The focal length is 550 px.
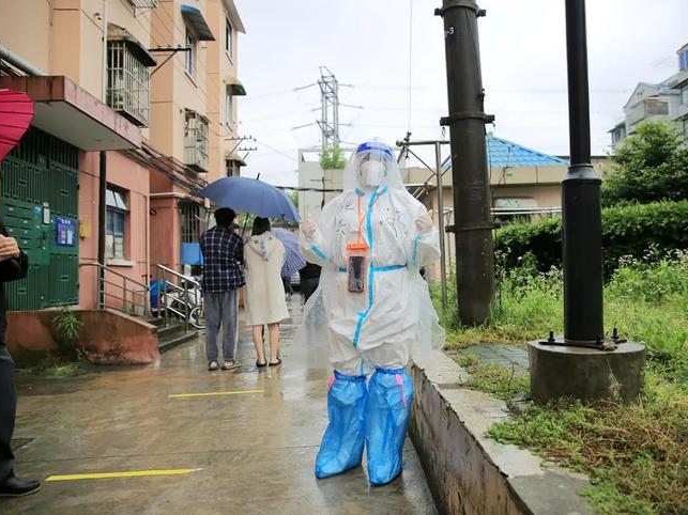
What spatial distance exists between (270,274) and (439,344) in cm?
332

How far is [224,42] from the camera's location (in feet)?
64.4

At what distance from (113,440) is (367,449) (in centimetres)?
190

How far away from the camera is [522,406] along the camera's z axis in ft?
7.99

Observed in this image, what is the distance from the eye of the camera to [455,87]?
203 inches

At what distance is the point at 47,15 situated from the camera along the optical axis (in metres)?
8.10

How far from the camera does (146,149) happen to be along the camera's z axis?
36.6 feet

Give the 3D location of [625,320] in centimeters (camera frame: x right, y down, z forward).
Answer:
(233, 52, 454)

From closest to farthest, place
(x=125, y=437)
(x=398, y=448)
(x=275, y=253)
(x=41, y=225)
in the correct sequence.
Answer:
1. (x=398, y=448)
2. (x=125, y=437)
3. (x=275, y=253)
4. (x=41, y=225)

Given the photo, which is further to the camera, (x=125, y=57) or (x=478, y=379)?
(x=125, y=57)

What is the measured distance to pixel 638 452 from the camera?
71.9 inches

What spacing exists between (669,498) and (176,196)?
1367 centimetres

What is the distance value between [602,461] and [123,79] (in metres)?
10.1

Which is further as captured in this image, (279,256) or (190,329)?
(190,329)

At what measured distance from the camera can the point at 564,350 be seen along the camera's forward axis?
7.60 ft

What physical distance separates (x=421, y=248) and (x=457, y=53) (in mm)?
2903

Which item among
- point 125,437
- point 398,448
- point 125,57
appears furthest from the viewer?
point 125,57

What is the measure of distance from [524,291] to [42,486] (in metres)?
5.80

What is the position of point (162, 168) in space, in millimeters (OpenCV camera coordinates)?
(-4089, -2009, 12452)

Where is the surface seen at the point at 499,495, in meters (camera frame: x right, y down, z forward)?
(0.49, 0.75, 1.73)

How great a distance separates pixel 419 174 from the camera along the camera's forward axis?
17580 millimetres

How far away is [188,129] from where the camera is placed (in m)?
15.1

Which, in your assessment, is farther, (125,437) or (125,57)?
(125,57)
